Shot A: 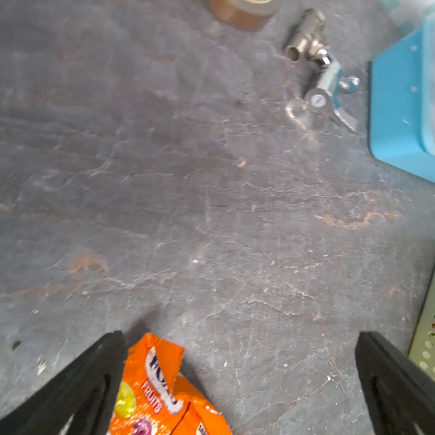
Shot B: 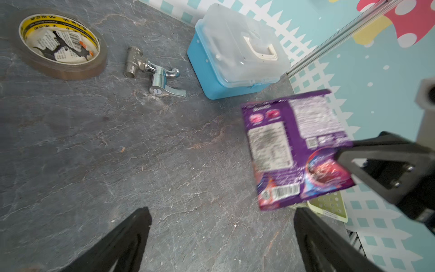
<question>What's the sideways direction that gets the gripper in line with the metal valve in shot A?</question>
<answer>right</answer>
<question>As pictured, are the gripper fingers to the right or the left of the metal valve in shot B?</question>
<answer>right</answer>
